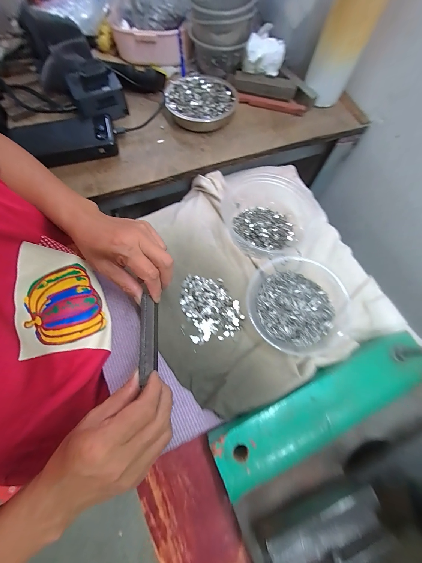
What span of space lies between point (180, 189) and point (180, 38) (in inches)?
10.99

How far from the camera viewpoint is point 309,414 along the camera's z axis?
23.4cm

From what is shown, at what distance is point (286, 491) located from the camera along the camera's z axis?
0.204m

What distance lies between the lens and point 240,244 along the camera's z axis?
0.356m

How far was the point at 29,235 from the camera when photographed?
0.221 meters

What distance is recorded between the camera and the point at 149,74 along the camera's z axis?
1.348ft

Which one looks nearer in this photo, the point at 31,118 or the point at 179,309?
the point at 179,309

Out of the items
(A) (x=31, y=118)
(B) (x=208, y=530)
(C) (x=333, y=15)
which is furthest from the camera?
(A) (x=31, y=118)

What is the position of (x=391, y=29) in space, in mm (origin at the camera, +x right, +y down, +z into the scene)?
(255, -355, 326)

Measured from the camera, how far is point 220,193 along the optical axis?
0.377 m

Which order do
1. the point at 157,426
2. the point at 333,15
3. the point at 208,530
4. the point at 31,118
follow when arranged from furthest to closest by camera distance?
1. the point at 31,118
2. the point at 333,15
3. the point at 208,530
4. the point at 157,426

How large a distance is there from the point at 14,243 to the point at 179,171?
25.0 centimetres

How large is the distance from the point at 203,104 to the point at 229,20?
0.113 meters

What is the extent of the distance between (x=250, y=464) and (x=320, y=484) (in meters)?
0.060

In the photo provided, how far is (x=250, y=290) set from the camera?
1.026 feet

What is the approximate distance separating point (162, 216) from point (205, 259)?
4.19 inches

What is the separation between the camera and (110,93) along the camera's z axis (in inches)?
15.00

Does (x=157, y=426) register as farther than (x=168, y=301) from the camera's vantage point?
No

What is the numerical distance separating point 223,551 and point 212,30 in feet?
2.284

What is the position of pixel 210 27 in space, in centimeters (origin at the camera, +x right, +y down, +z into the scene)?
(-0.1, -40.9, 37.3)

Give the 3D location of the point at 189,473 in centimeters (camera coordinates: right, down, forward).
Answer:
(-2.4, 21.4, 26.1)

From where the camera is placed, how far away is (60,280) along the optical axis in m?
0.263

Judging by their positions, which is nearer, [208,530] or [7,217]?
[7,217]
